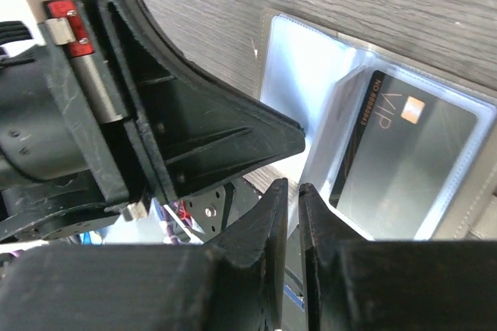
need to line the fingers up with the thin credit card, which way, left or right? right
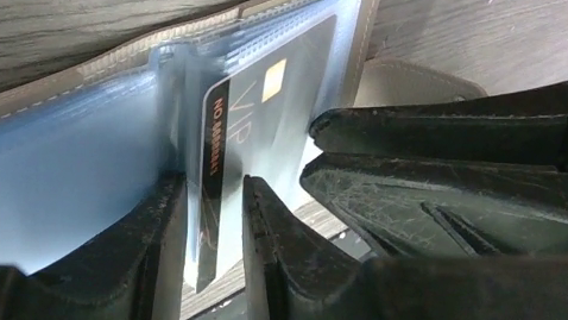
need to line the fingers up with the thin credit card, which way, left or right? right
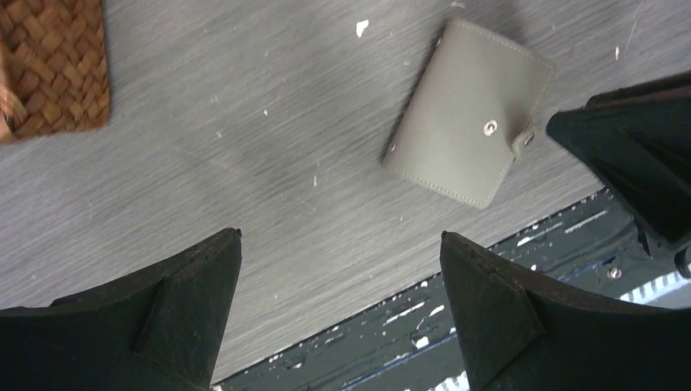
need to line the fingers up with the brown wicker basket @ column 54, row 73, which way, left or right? left
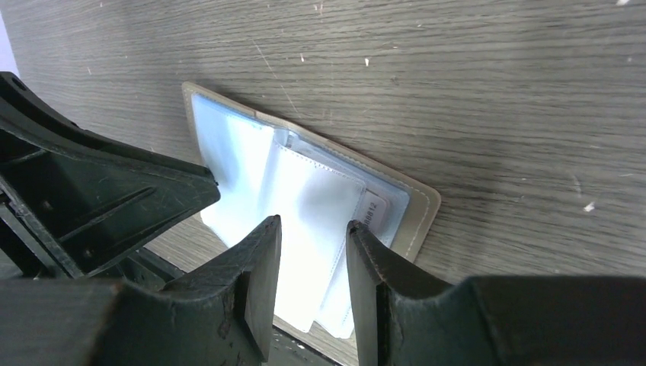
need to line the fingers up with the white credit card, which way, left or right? right
